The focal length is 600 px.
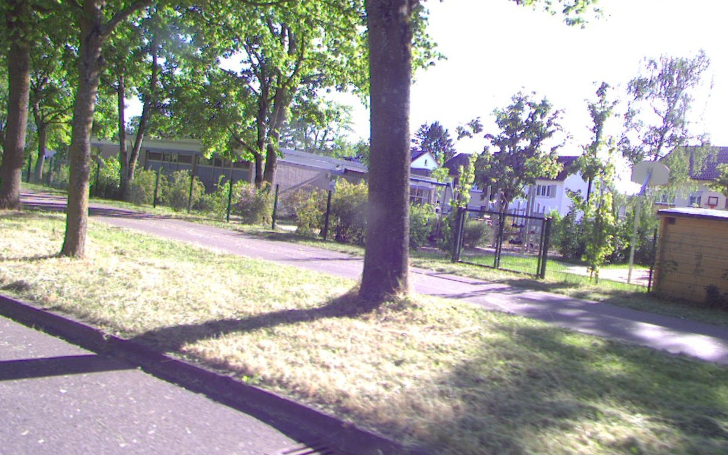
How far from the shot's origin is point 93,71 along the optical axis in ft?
30.7

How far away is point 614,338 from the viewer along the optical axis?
7.84 m

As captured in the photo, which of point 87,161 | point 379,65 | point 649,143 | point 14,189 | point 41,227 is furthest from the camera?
point 649,143

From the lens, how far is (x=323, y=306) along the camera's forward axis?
7417 mm

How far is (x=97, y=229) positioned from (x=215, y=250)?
3422mm

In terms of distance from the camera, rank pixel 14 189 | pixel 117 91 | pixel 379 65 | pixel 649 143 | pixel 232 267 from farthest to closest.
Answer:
pixel 649 143 > pixel 117 91 > pixel 14 189 > pixel 232 267 > pixel 379 65

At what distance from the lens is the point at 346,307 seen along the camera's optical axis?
718 cm

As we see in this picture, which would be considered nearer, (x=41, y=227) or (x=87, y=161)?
(x=87, y=161)

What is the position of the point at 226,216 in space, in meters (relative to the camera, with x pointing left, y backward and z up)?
(5.32, -24.54, 0.42)

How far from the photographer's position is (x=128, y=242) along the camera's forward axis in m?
12.9

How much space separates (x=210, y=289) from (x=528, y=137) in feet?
125

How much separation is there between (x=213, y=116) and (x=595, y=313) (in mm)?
18738

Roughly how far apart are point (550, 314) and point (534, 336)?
8.27 ft

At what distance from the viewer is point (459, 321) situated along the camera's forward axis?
6.83 metres

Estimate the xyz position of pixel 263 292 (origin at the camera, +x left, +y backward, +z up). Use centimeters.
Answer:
(129, -810, -81)

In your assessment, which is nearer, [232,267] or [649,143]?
[232,267]

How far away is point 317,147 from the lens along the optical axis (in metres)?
69.4

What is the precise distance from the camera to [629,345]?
6.96m

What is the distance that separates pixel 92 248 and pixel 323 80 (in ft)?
50.4

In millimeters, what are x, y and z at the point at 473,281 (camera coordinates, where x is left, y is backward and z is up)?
(-2351, -12686, -1109)

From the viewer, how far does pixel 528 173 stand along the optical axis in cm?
4328

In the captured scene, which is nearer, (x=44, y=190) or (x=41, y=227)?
(x=41, y=227)

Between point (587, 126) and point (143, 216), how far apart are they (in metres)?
26.7
